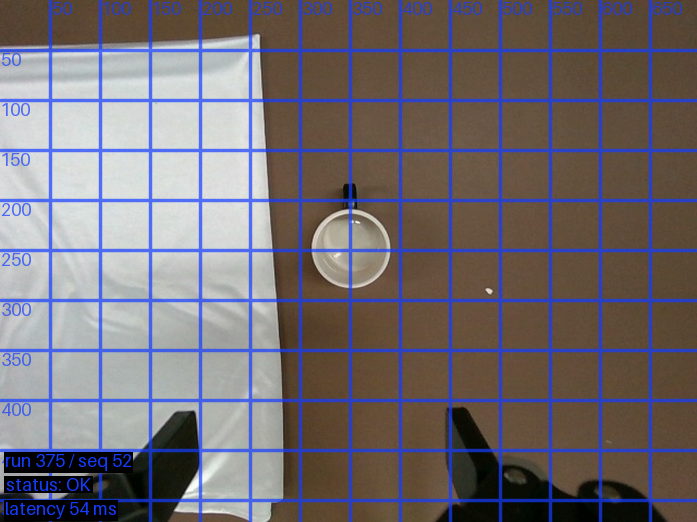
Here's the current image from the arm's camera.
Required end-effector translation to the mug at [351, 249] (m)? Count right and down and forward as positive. (+0.015, -0.028, +0.435)
